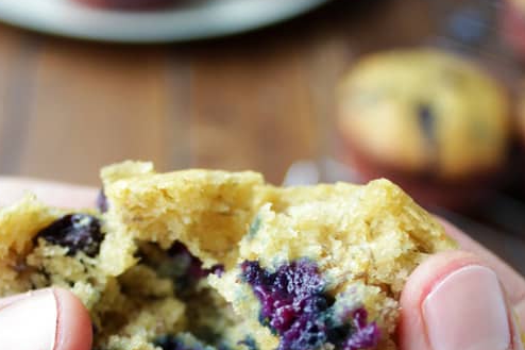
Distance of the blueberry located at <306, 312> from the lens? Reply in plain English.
20.9 centimeters.
